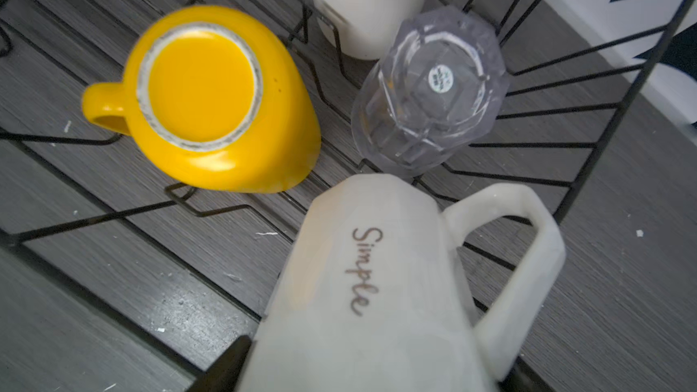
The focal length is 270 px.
Operator: To center the glossy yellow mug on the gripper's axis, what sideways and vertical motion is required? Reply in plain English.
Robot: 6.5 centimeters left and 6.9 centimeters up.
Operator: How far forward must the end effector still travel before its fingertips draw even with the glossy yellow mug? Reply in plain English.
Robot: That'd be 5.1 centimeters.
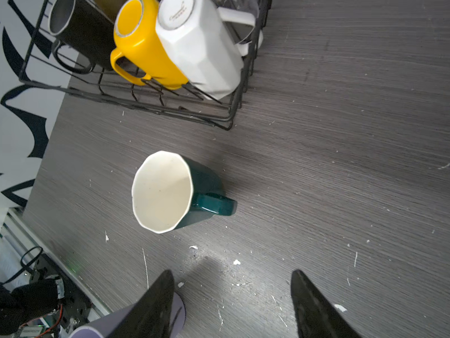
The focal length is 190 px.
Operator: To center the handle at (116,54) on the gripper's axis, what sideways and vertical motion is required? Reply in plain English.
Robot: 17.1 centimeters left and 10.5 centimeters up.
Operator: How far forward must the end effector still travel before its fingertips draw even with the handle at (116,54)? Reply in plain English.
Robot: That'd be 24.5 centimeters.
